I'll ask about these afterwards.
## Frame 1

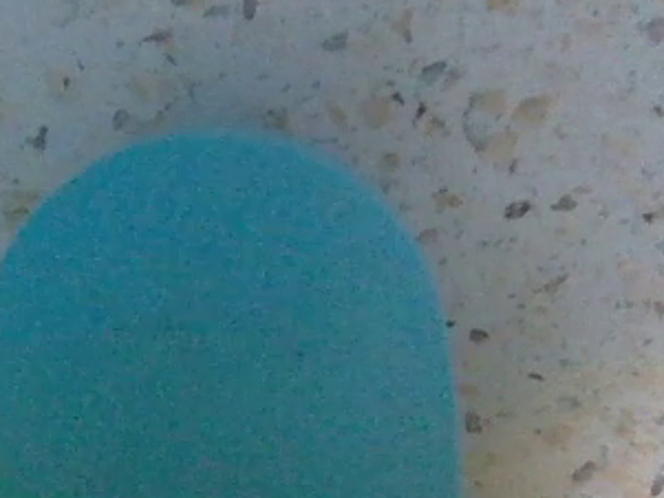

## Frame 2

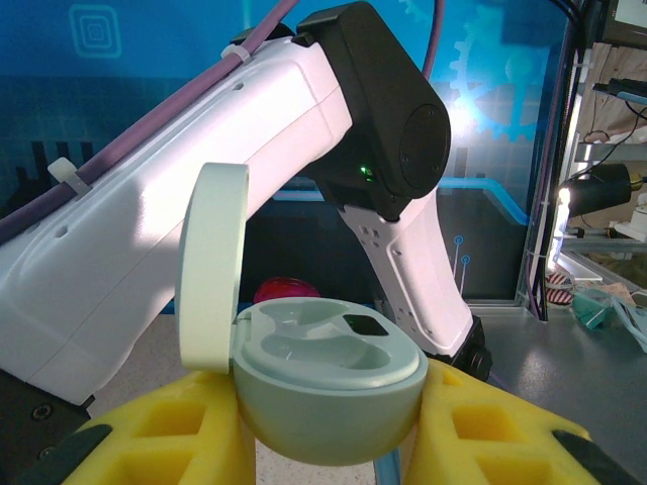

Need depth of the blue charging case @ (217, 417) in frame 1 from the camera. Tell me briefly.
6.8 centimeters or so.

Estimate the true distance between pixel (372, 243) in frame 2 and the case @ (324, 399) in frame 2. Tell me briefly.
About 23.9 centimeters, straight-line.

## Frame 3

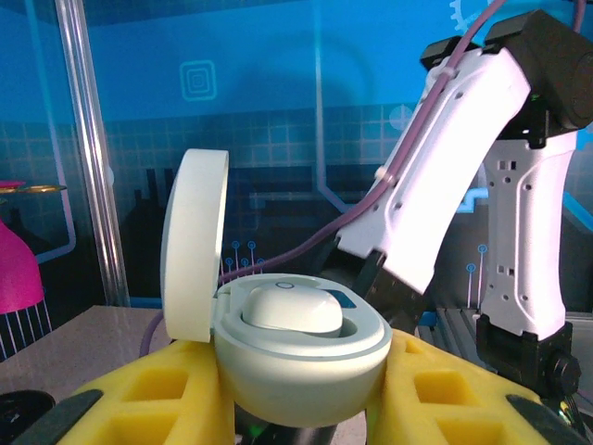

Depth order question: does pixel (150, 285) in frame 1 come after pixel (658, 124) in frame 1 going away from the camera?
no

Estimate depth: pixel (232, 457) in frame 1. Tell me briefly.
The camera is 6.8 centimeters from pixel (232, 457) in frame 1.

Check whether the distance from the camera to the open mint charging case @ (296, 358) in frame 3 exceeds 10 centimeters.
no

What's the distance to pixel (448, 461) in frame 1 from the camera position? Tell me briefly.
Estimated at 7.1 centimeters.

